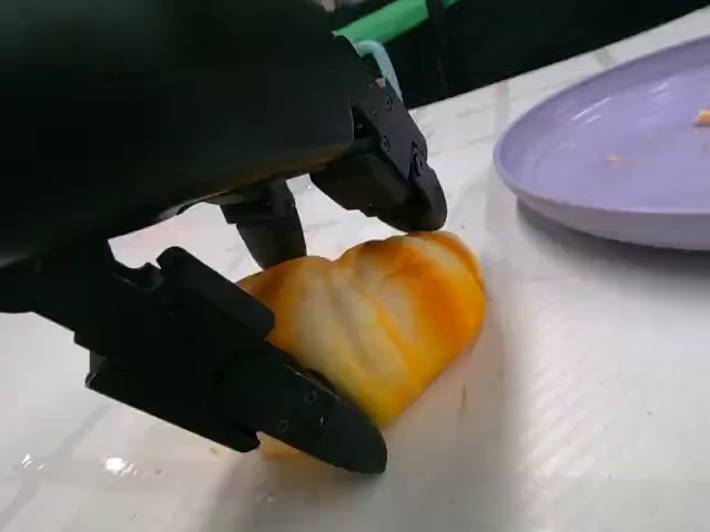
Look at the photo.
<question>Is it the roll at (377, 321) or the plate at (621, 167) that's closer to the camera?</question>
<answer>Looks like the roll.</answer>
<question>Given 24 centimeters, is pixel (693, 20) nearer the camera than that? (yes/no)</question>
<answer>no</answer>
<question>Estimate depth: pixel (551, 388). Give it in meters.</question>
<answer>Pixel (551, 388) sits about 0.120 meters away.</answer>
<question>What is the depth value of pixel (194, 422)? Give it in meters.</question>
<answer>About 0.089 meters.</answer>
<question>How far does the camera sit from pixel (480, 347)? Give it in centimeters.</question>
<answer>Around 14.6 centimeters.</answer>
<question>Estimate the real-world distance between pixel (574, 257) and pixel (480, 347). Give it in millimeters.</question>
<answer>Close to 53 millimeters.</answer>
